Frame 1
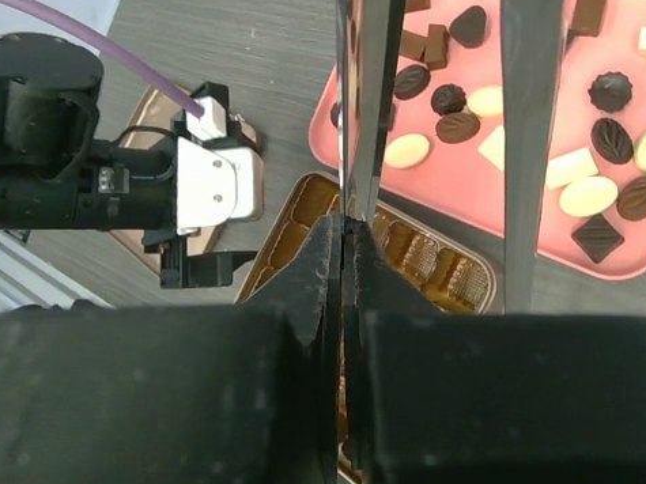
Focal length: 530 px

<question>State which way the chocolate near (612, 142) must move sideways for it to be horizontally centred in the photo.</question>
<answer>left</answer>
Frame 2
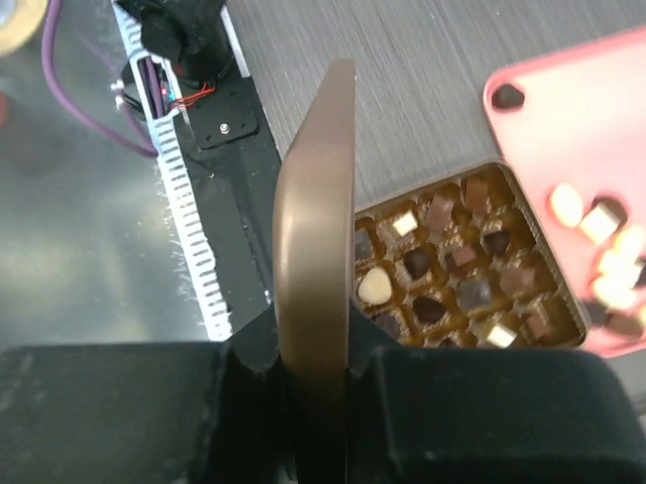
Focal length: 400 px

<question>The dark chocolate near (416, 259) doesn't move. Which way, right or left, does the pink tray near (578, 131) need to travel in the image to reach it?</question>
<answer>left</answer>
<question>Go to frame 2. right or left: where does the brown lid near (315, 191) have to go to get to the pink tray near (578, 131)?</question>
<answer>right</answer>
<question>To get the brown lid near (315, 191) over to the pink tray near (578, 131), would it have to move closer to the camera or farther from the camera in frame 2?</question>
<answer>farther</answer>
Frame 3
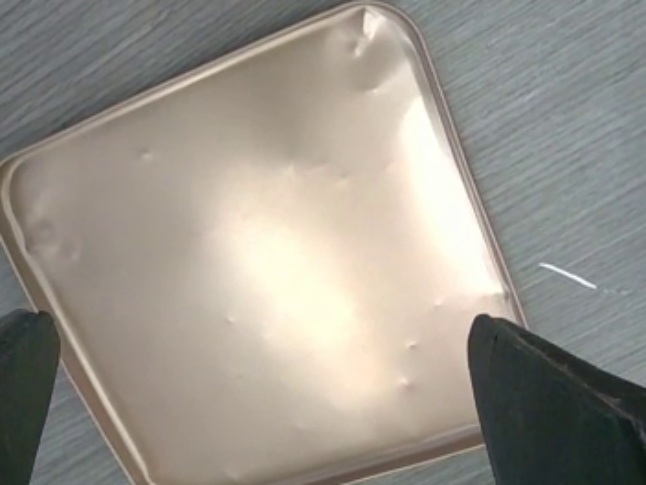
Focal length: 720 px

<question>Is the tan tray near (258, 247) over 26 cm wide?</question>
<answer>no</answer>
